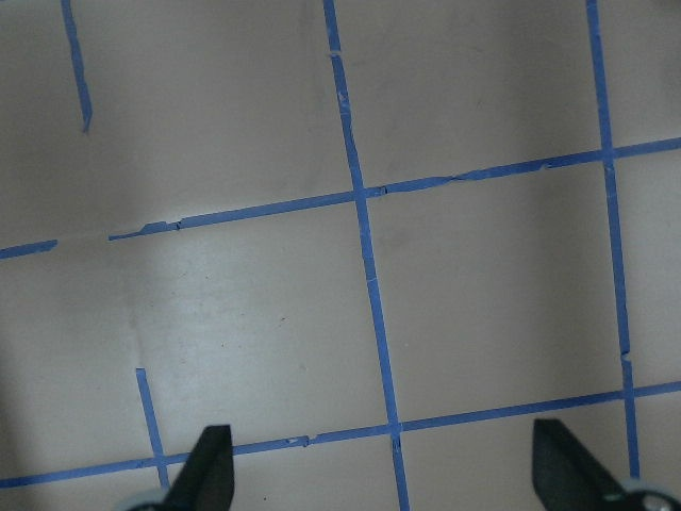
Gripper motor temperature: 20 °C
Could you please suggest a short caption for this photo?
Taped grid on a plain surface

What's the z-distance of the point near column 385, row 475 from the camera? In cm, please. Use a full sentence.
In camera coordinates, the point near column 385, row 475 has a depth of 52.0cm.

the depth at point column 21, row 213? In cm, please. Tell me briefly.
Point column 21, row 213 sits 48.7cm from the camera.

Does point column 148, row 196 lie beyond 80cm of the camera? Answer yes or no.
no

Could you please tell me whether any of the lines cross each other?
Yes, they do.

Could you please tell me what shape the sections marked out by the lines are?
The sections are roughly rectangular.

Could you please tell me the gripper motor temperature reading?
20 °C

